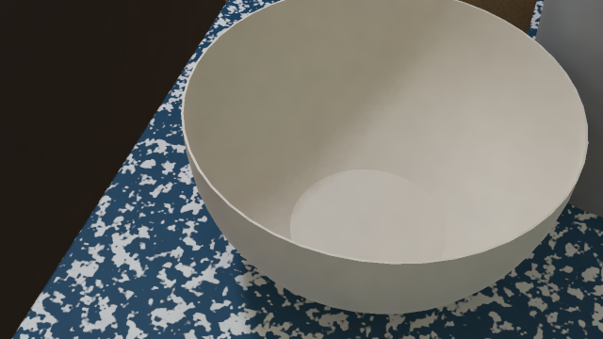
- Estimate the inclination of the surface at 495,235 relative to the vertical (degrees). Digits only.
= 43
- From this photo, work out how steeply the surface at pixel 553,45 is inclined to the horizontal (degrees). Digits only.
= 88
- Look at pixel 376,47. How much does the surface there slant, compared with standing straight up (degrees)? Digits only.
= 15
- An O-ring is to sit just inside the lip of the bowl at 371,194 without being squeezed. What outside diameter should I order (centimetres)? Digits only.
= 19.2
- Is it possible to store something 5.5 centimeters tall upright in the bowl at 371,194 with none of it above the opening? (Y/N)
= Y
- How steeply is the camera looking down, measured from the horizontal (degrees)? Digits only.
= 47
